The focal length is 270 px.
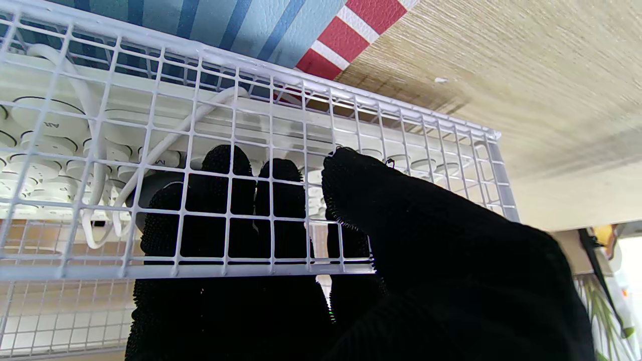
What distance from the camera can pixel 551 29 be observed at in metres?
0.12

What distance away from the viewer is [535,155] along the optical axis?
10.52 inches

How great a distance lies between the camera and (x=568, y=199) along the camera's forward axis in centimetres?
44.6

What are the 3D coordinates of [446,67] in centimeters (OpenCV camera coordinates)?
(7.1, -6.1, 14.5)

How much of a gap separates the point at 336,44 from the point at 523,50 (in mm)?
95

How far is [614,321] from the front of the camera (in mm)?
689

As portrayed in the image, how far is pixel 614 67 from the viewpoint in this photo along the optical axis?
0.15 metres

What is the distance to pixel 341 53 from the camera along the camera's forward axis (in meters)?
0.13

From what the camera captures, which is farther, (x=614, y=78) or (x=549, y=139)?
(x=549, y=139)

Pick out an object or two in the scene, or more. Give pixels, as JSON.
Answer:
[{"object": "white cable", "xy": [166, 141]}, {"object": "keyboard", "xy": [45, 151]}]

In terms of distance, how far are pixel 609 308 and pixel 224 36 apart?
1.08m

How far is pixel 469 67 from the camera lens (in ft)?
0.48

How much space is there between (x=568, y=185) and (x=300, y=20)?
1.450 feet

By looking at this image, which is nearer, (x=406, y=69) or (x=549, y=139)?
(x=406, y=69)

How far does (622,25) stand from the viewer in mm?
122

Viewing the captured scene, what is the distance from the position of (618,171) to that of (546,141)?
177mm

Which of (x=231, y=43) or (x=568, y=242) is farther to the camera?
(x=568, y=242)

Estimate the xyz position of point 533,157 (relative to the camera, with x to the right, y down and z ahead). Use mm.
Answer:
(219, -24, 270)
